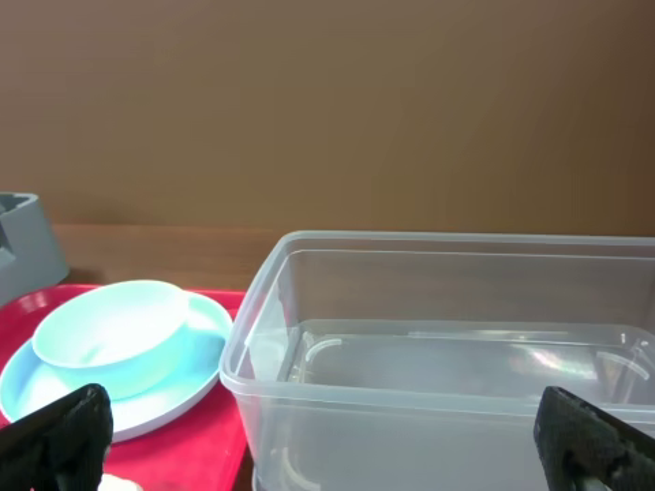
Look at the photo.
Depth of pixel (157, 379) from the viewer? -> It's about 33.8 centimetres away.
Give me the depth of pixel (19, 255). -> It's roughly 46.9 centimetres from the lens.
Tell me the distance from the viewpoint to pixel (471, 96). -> That's 52.7 centimetres.
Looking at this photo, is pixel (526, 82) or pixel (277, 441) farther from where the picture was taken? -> It's pixel (526, 82).
